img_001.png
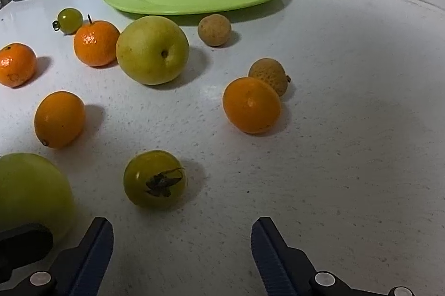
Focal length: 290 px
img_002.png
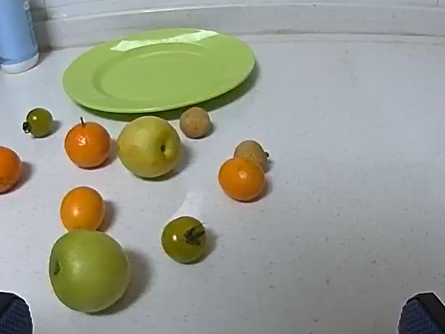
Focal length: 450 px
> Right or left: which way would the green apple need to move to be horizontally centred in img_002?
Right
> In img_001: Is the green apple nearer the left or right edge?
Left
